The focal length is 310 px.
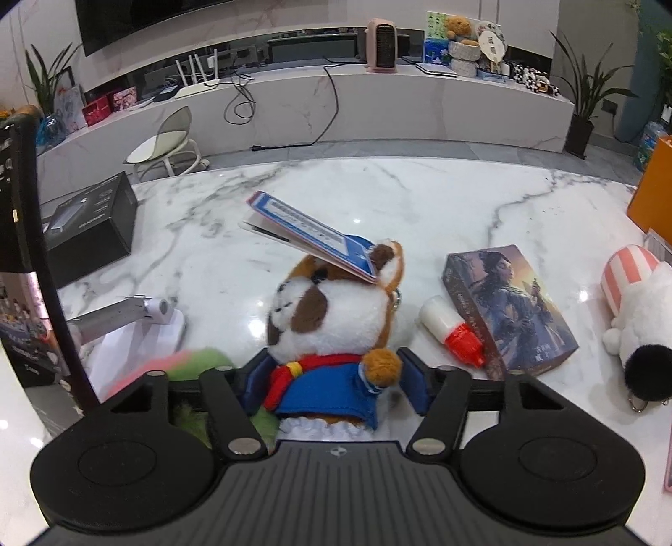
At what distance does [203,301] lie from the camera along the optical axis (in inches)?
8.16

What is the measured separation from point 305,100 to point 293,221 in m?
1.232

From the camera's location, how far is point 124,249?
0.237 metres

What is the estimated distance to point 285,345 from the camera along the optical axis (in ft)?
0.409

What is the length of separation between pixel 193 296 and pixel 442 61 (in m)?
1.552

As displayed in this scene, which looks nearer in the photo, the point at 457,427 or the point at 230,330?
the point at 457,427

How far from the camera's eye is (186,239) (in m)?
0.253

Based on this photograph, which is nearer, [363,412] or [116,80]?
[363,412]

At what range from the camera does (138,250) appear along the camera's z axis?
248mm

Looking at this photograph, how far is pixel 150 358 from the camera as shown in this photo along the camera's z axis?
16.8cm

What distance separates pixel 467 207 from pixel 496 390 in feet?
0.713

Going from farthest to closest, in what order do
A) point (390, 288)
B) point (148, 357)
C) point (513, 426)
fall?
1. point (148, 357)
2. point (390, 288)
3. point (513, 426)

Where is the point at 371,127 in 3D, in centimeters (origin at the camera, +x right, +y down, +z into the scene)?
(14.0, -66.0, 122.3)

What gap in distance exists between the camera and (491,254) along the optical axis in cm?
19.1

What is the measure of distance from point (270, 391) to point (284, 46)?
1.565 m

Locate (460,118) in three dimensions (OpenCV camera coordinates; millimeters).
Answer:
(545, -729, 1186)

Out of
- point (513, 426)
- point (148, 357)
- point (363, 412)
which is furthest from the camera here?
point (148, 357)

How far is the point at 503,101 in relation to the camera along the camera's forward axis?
1107mm

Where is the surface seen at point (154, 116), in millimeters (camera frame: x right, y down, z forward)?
(-815, -731, 1068)

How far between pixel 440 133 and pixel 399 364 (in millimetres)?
1406

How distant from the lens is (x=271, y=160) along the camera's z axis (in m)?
1.182

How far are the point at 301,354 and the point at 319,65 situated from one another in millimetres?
1496

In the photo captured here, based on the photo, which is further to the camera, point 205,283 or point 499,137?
point 499,137
